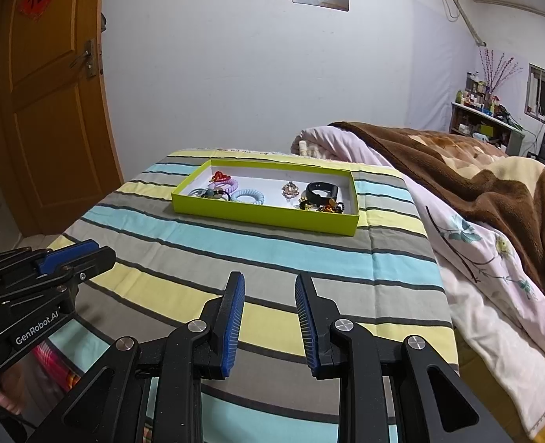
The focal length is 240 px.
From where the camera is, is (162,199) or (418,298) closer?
(418,298)

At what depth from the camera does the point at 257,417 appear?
13.8 cm

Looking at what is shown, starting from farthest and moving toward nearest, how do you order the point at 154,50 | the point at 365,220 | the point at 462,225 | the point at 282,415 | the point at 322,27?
the point at 322,27
the point at 154,50
the point at 462,225
the point at 365,220
the point at 282,415

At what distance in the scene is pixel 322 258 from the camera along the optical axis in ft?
0.936

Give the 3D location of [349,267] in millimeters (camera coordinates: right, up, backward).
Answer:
(91, -54, -273)

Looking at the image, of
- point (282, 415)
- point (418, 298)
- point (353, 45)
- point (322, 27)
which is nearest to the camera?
point (282, 415)

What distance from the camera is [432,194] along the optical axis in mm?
495

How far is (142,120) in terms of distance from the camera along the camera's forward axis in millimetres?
1170

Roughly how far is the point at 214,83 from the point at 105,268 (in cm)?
132.2

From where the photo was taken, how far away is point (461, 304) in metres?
0.333

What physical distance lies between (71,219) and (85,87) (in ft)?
2.480

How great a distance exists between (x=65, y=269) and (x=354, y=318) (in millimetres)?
244

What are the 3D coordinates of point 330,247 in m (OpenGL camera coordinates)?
(0.074, -0.033, -0.301)

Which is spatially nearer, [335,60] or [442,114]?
[335,60]

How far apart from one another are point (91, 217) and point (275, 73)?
4.166 feet

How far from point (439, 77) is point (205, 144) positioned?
2.033 metres

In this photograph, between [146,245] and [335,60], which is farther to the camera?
[335,60]

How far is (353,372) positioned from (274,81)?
1472 millimetres

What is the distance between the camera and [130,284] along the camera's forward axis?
24.3cm

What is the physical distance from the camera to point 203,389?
0.155m

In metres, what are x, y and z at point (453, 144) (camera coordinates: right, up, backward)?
(0.772, 0.322, -0.776)

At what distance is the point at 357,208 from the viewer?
12.53 inches

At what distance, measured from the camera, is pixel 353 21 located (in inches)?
43.19
